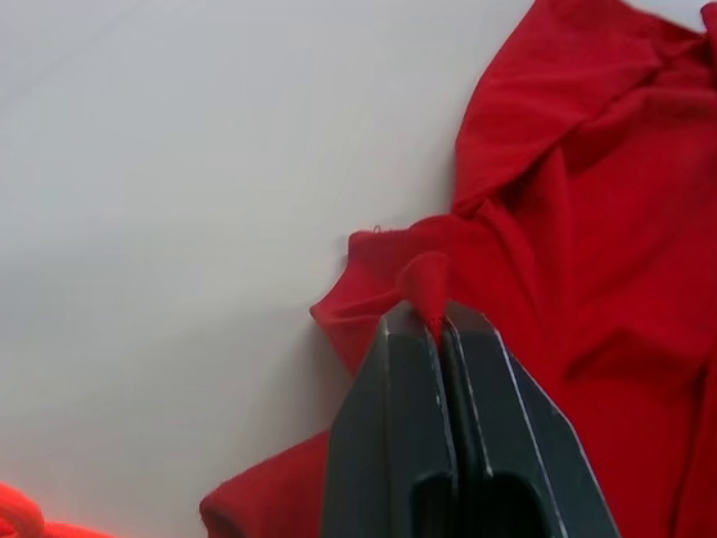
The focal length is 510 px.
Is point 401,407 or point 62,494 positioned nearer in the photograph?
point 401,407

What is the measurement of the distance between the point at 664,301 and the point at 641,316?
15 millimetres

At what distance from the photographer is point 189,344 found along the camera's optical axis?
0.466 feet

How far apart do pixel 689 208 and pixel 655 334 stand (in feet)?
0.251

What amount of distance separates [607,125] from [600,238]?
2.46 inches

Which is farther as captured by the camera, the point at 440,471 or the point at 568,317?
the point at 568,317

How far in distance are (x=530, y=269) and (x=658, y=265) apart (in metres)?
0.058

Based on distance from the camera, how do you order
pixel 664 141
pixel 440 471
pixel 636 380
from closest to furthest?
pixel 440 471 → pixel 636 380 → pixel 664 141

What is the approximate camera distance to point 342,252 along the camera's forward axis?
6.63 inches

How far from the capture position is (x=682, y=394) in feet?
0.512

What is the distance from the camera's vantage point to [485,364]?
2.66 inches

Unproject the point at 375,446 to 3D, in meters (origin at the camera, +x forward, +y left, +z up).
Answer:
(0.060, -0.002, -0.021)

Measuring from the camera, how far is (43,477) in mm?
116

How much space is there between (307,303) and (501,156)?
3.98 inches

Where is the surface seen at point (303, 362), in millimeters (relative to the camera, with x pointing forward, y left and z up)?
(144, 15, -27)

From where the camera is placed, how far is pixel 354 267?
0.529ft

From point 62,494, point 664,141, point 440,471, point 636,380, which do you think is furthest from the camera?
point 664,141

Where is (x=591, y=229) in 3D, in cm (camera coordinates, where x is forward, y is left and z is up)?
(19.1, -8.9, 1.5)

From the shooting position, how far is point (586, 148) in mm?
214

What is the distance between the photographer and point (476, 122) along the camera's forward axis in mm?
211

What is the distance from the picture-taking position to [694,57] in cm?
26.9

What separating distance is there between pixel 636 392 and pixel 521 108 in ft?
0.415
